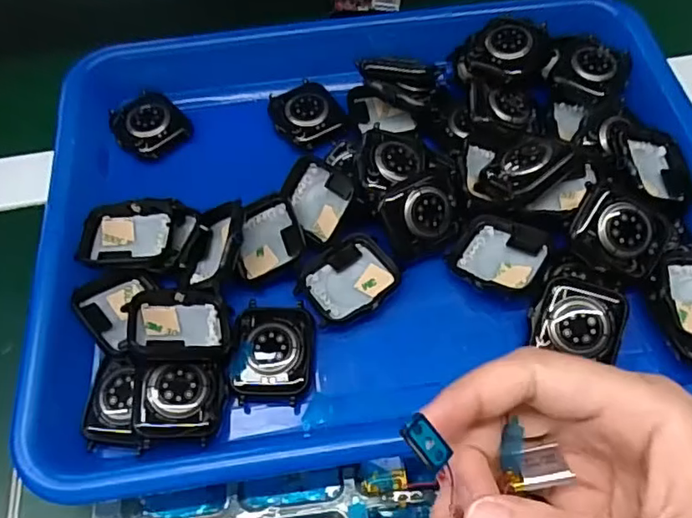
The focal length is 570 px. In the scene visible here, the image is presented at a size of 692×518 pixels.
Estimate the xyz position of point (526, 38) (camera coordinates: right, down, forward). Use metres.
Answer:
(0.099, -0.121, 0.314)

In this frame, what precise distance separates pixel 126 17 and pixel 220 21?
0.808 m

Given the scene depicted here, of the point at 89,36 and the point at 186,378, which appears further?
the point at 89,36

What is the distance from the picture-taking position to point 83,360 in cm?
25.5

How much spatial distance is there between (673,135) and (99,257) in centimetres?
29.4

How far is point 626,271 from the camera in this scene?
0.255m

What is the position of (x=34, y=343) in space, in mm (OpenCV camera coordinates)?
(-132, 36, 242)

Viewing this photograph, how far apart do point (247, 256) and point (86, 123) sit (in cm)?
11.8

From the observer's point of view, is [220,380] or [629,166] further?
[629,166]

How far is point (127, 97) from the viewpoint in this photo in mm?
332

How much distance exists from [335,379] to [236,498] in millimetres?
64

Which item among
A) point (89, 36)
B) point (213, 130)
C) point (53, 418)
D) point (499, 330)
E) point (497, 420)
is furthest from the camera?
point (89, 36)

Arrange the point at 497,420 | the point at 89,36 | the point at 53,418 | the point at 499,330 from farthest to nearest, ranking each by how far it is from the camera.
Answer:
the point at 89,36
the point at 499,330
the point at 53,418
the point at 497,420

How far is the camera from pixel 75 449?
0.236m

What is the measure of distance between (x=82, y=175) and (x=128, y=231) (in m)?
0.040

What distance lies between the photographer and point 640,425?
16.7 cm

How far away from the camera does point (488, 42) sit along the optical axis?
317 mm

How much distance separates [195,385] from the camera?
24.0cm

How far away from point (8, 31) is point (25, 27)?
0.067 metres

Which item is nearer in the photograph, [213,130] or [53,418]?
[53,418]

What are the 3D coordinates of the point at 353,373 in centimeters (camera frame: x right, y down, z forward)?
(0.3, 5.2, 26.2)

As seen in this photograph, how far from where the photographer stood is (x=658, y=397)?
0.168 meters

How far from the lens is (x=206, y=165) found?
317mm
